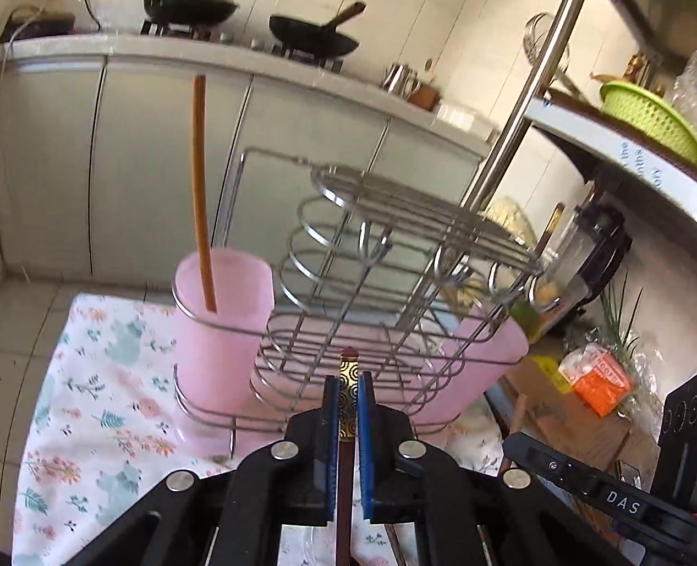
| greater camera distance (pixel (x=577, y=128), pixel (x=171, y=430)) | pixel (x=577, y=128) |
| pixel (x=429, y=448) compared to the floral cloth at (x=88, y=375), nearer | pixel (x=429, y=448) |
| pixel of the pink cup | (x=223, y=331) |
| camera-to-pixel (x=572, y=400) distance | 45 centimetres |
